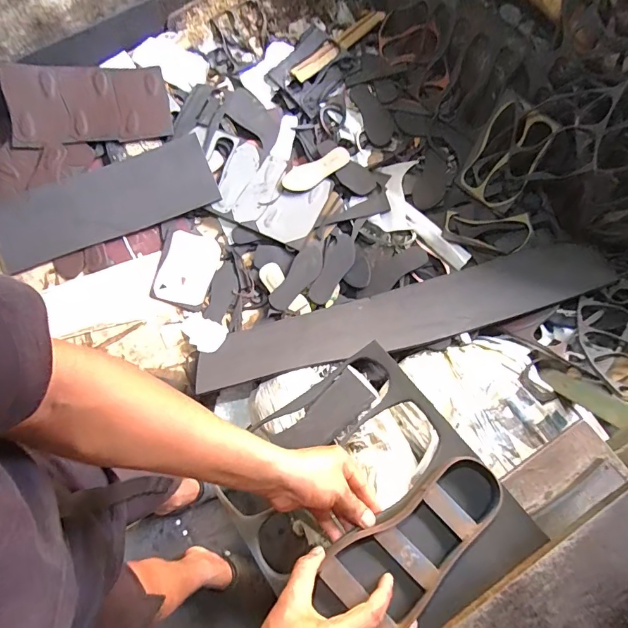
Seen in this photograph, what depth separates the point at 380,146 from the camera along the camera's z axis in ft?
4.49

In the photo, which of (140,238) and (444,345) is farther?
(140,238)

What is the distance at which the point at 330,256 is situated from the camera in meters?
1.31

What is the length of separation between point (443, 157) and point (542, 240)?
1.298 feet

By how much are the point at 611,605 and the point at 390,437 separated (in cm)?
60.7

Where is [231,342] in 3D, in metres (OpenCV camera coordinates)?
(-0.257, 0.088, 1.293)

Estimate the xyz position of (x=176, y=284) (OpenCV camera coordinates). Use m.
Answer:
(-0.444, -0.095, 1.340)

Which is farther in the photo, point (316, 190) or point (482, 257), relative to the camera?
point (316, 190)

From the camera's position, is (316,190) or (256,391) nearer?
(256,391)

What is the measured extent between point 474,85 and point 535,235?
50.5 cm

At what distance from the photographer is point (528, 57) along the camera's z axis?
1133 mm

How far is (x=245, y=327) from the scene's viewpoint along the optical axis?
1.31 meters

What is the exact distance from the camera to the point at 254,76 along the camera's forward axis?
1.44 meters

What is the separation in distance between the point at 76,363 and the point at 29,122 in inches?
57.89

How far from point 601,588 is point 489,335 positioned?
0.77 m

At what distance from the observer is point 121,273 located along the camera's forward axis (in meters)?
1.33

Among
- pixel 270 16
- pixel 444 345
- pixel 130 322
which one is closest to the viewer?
pixel 444 345

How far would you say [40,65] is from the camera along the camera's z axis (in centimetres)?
134.1

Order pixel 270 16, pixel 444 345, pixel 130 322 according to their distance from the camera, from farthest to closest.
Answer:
pixel 270 16 → pixel 130 322 → pixel 444 345

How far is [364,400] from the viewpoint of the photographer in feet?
3.48

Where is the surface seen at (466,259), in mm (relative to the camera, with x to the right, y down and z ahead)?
(444, -160, 1210)

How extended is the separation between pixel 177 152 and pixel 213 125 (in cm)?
15.4

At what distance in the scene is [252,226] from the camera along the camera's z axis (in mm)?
1362
